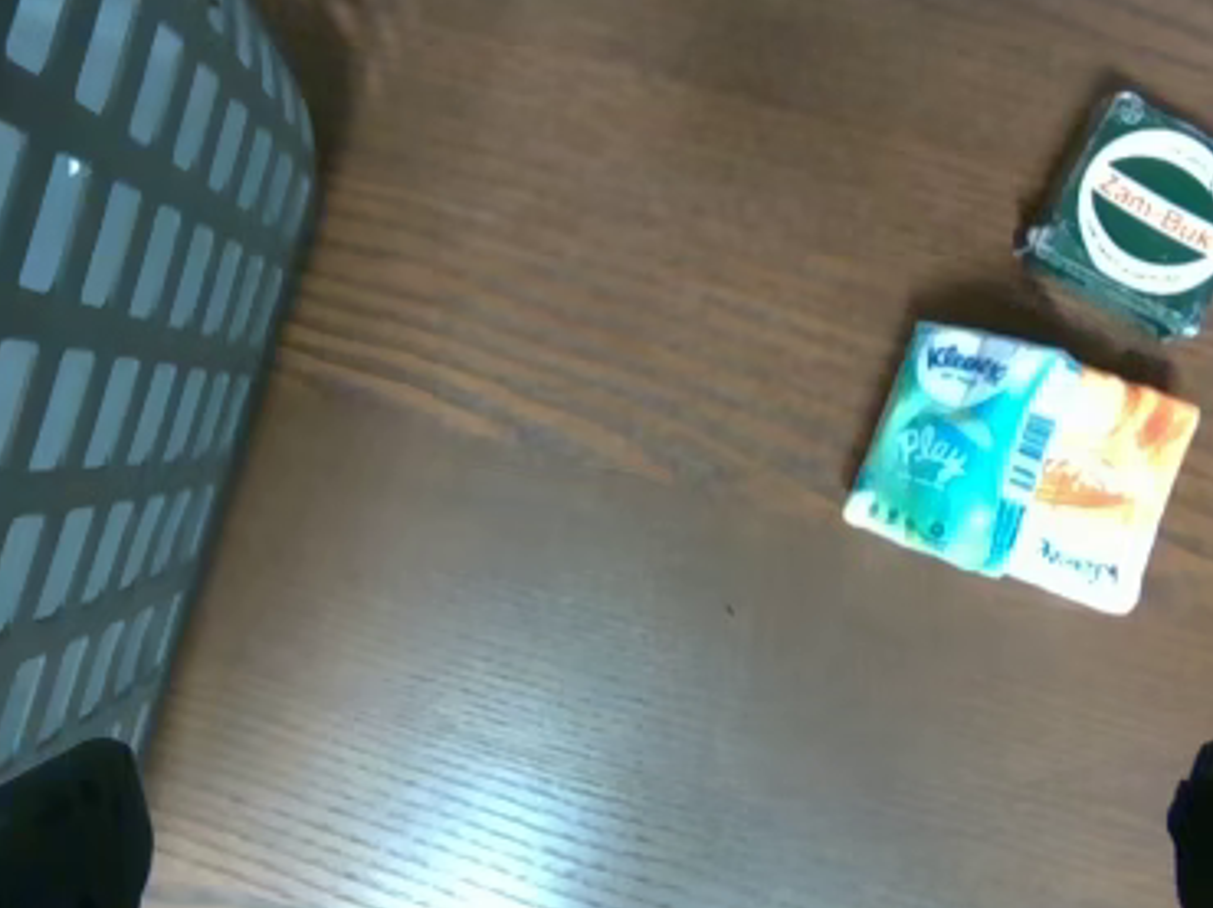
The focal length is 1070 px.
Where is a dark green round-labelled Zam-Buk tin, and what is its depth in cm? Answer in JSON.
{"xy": [1162, 195], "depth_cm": 35.9}
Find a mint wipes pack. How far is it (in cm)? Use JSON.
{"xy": [952, 470], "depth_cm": 34.0}
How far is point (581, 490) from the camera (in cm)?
38.2
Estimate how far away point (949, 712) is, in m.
0.38
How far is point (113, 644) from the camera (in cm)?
30.2
